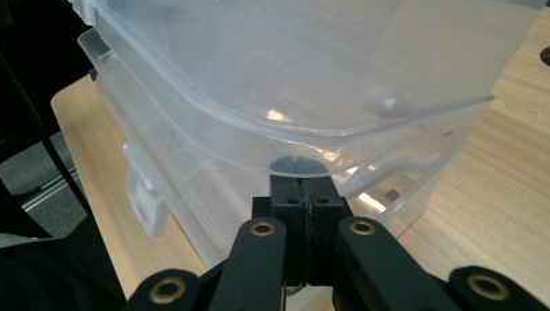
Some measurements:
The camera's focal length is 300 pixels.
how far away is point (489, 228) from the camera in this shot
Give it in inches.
Approximately 9.5 inches.
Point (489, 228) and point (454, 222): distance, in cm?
Around 2.5 centimeters, point to point.
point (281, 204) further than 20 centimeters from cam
no
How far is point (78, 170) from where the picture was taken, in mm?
The depth is 391 millimeters.
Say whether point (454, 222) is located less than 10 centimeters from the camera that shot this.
no
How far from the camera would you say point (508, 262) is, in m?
Roughly 0.224 meters.
